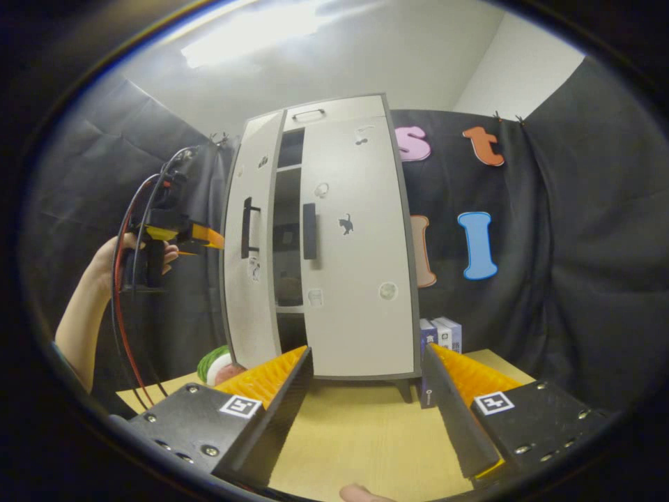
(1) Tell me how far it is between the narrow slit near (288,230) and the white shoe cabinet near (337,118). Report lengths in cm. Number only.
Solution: 51
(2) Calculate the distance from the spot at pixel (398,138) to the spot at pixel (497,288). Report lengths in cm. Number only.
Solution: 86
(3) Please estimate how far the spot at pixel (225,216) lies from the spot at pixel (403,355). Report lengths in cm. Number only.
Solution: 63
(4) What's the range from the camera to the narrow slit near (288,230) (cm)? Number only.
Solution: 87
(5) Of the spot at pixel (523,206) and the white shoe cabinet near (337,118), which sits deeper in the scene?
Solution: spot at pixel (523,206)
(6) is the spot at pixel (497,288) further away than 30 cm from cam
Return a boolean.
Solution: True
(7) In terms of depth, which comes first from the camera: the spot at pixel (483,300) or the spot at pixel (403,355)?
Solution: spot at pixel (403,355)
